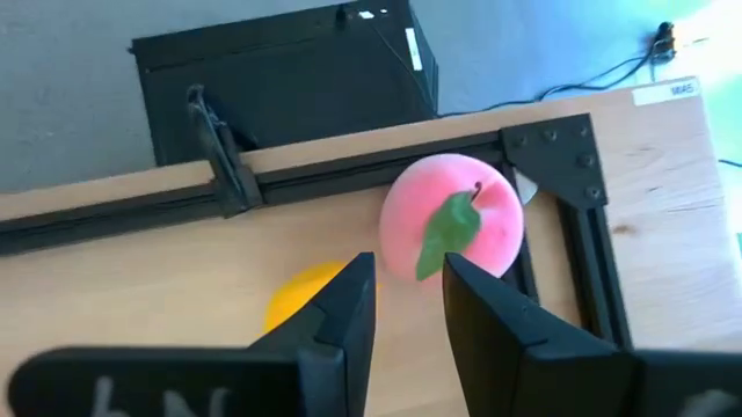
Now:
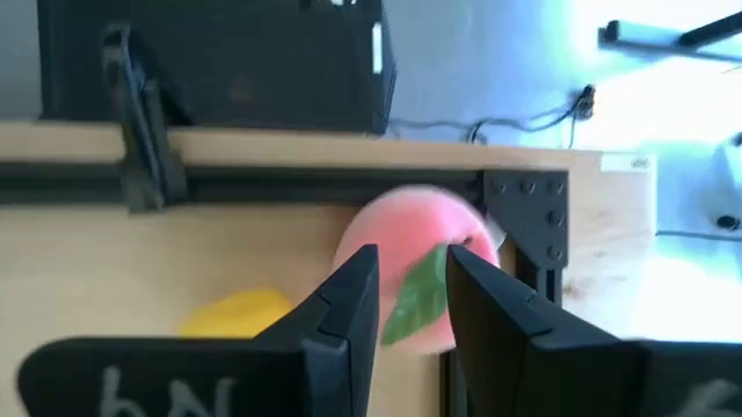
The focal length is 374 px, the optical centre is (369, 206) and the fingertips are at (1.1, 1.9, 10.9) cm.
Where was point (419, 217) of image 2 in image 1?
[435, 179]
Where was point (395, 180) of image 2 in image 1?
[423, 154]
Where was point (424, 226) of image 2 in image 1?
[440, 185]
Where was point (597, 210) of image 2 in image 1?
[638, 145]
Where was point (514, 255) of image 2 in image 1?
[553, 202]
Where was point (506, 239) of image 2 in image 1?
[538, 188]
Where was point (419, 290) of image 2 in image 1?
[440, 233]
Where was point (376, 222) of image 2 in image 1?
[401, 192]
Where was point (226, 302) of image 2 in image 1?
[298, 276]
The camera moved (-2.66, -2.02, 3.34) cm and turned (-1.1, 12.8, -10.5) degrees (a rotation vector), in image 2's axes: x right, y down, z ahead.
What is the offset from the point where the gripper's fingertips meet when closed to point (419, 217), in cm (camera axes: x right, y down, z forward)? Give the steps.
In image 1: (435, 179)
Lens distortion: small
With the camera's turn undone = (435, 179) rotated by (1.1, -12.8, 10.5) degrees = (356, 177)
Shift in x = 356 − 419 = -63 px
Pixels from centre = 356 − 369 = -13 px
Depth = (focal length × move right − pixels from centre × move ahead) / shift = (374 × (-2.66) − (-13) × 3.34) / (-63) = (-994.84 − (-43.42)) / (-63) = -951.42 / (-63) = 15.1 cm
Right of the camera = (x − centre x) × depth / focal length = (419 − 369) × 15.1 / 374 = 2.0 cm
Down from the camera = (y − centre y) × depth / focal length = (217 − 206) × 15.1 / 374 = 0.4 cm
From the fingertips = (right, down, depth) − fingertips = (2.0, 0.4, 15.1) − (1.1, 1.9, 10.9) = (0.9, -1.5, 4.2) cm
Between the fingers? no
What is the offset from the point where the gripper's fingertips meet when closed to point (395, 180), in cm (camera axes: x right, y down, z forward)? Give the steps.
In image 1: (423, 154)
Lens distortion: small
With the camera's turn undone = (423, 154) rotated by (1.1, -12.8, 10.5) degrees = (349, 150)
Shift in x = 349 − 395 = -46 px
Pixels from centre = 349 − 369 = -20 px
Depth = (focal length × move right − pixels from centre × move ahead) / shift = (374 × (-2.66) − (-20) × 3.34) / (-46) = (-994.84 − (-66.8)) / (-46) = -928.04 / (-46) = 20.2 cm
Right of the camera = (x − centre x) × depth / focal length = (395 − 369) × 20.2 / 374 = 1.4 cm
Down from the camera = (y − centre y) × depth / focal length = (180 − 206) × 20.2 / 374 = -1.4 cm
From the fingertips = (right, down, depth) − fingertips = (1.4, -1.4, 20.2) − (1.1, 1.9, 10.9) = (0.3, -3.3, 9.3) cm
Between the fingers? no
